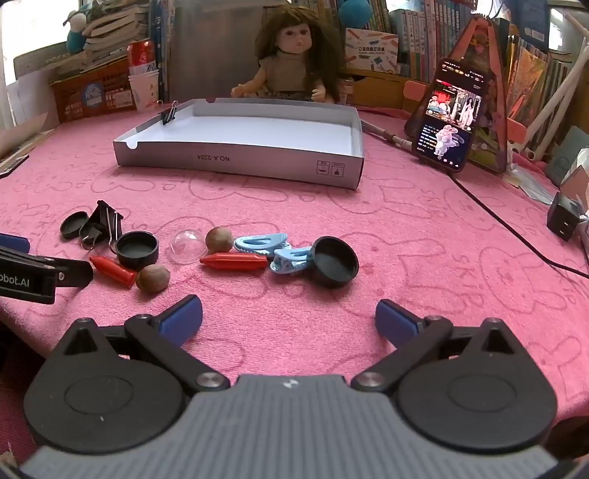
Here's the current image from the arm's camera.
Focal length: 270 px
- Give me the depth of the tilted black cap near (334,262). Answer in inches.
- I'd say 7.0in.
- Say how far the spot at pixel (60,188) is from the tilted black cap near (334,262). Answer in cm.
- Just about 35.6cm.
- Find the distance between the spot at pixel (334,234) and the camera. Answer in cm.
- It's about 21.7cm away.
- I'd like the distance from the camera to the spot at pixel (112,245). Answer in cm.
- 17.9cm from the camera.
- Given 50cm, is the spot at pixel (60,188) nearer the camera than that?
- Yes
